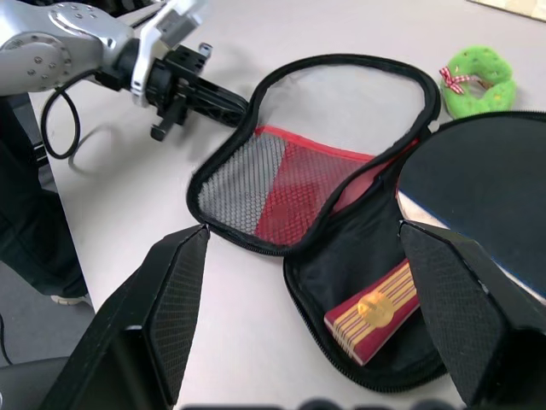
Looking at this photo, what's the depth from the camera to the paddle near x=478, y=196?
About 0.235 m.
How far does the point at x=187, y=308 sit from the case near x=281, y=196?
About 0.190 m.
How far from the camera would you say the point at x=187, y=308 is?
About 0.081 m.
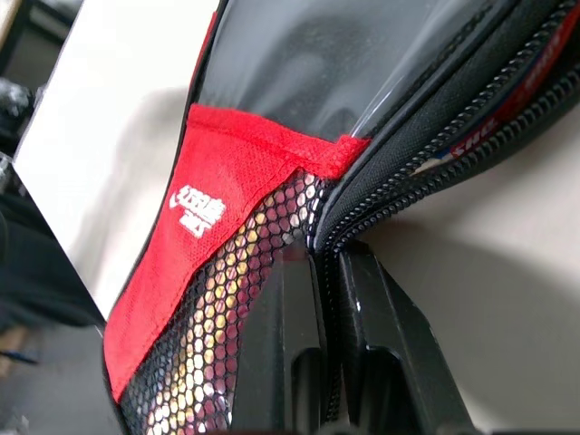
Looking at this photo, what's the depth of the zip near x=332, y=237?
About 0.082 m.
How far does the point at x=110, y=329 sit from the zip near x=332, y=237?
About 0.133 m.
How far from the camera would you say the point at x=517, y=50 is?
About 0.063 m.
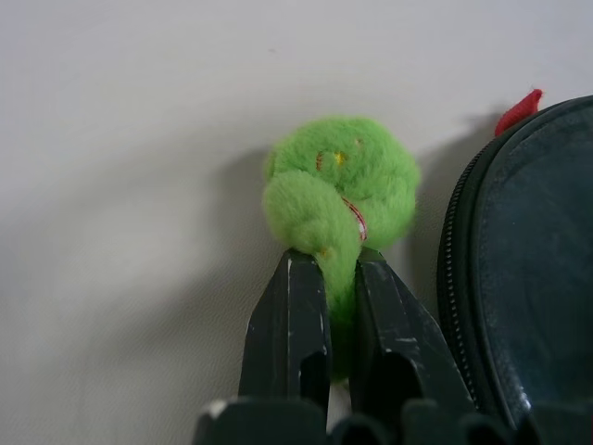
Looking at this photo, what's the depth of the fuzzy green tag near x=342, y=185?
About 0.096 m.
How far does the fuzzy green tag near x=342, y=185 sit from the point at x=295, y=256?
About 0.025 m.
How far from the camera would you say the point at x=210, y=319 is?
About 0.098 m.
